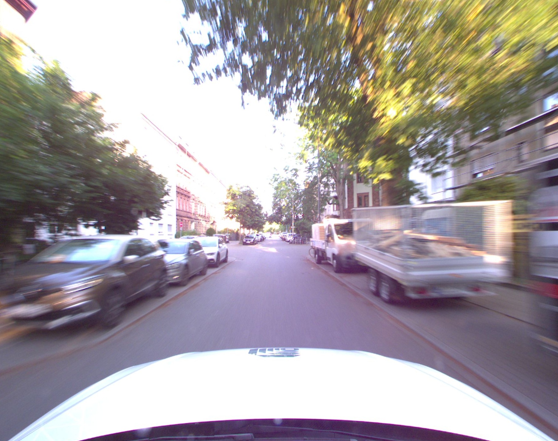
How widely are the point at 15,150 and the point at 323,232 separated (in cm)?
1139

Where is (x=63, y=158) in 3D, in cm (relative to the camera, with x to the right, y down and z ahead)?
(-769, -218, 1082)

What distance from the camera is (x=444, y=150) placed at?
1103cm

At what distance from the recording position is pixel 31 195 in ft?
28.1

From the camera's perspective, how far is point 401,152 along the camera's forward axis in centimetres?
880

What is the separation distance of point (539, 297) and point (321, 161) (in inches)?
492

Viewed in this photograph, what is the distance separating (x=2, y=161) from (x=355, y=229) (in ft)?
31.4

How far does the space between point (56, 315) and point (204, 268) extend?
25.0ft

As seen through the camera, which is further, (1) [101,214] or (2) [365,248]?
(1) [101,214]

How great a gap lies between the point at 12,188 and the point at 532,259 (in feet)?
35.5

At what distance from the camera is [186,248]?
1021 cm

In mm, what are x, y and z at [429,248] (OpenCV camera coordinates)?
(3128, 588, 6526)

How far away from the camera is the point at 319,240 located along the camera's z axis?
49.1 ft

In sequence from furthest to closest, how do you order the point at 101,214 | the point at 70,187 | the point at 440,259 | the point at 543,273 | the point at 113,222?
the point at 113,222 > the point at 101,214 > the point at 70,187 > the point at 440,259 > the point at 543,273

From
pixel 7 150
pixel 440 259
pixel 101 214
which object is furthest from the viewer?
pixel 101 214

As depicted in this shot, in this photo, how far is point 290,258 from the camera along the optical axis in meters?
20.1

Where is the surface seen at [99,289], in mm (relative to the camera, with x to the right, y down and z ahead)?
(-2844, 1080, 4768)

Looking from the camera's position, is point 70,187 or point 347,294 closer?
point 347,294

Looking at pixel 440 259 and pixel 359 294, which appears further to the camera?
pixel 359 294

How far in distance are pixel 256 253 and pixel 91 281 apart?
19678mm

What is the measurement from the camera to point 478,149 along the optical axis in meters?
15.7

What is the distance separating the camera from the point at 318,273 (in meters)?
12.2

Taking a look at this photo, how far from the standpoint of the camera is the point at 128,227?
16608 mm
